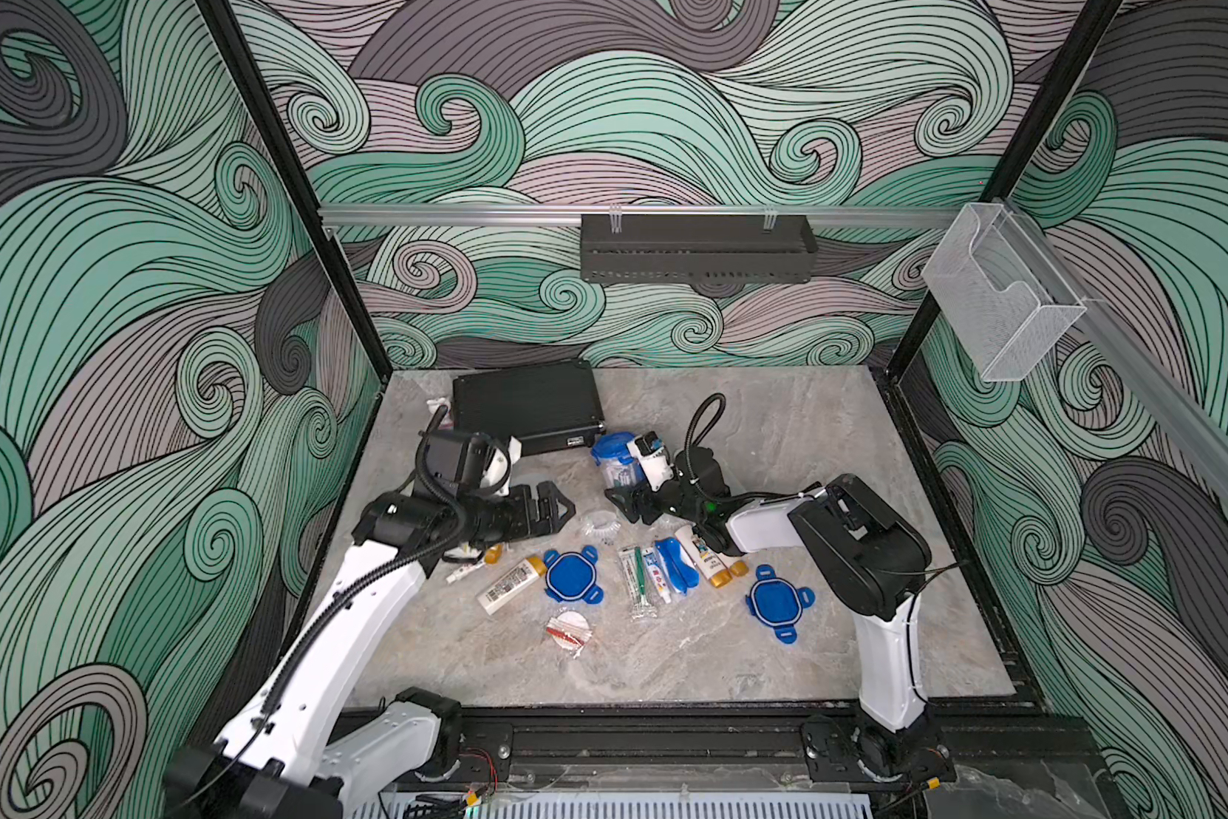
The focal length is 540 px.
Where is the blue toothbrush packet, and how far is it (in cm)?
(680, 573), 92.1 cm
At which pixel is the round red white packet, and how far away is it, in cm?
(570, 630), 85.9 cm
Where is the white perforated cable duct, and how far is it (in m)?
(788, 807), 0.714 m
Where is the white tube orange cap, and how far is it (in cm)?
(534, 568), 91.0 cm
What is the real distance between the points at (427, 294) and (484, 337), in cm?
16.5
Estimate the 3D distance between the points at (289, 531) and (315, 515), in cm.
7.5
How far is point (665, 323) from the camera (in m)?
1.187
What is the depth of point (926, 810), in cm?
71.0
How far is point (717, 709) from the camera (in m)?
0.815
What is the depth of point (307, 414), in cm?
97.5
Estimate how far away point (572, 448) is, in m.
1.072
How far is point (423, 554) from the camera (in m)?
0.483
